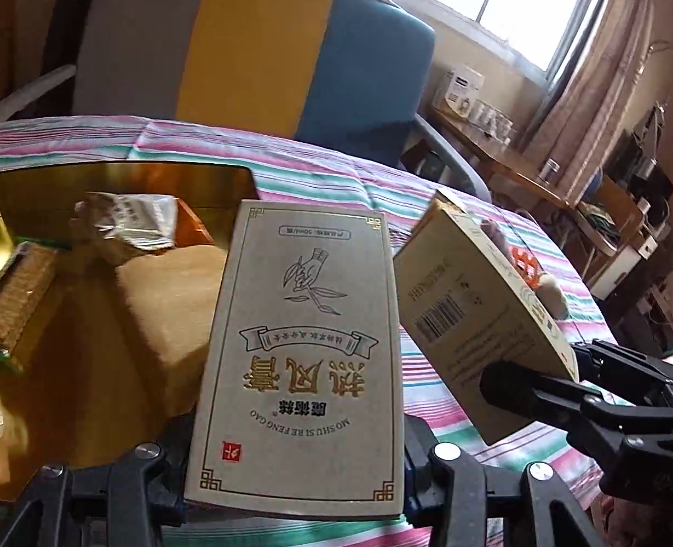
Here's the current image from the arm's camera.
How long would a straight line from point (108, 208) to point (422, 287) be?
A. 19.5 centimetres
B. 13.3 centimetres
A
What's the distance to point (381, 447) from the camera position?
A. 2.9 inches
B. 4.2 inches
A
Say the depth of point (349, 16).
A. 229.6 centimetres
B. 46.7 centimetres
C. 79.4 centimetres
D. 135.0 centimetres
C
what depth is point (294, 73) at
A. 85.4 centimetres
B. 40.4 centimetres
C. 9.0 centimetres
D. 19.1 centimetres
A
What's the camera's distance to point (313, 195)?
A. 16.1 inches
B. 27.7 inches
A
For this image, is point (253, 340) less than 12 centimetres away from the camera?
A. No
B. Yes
B
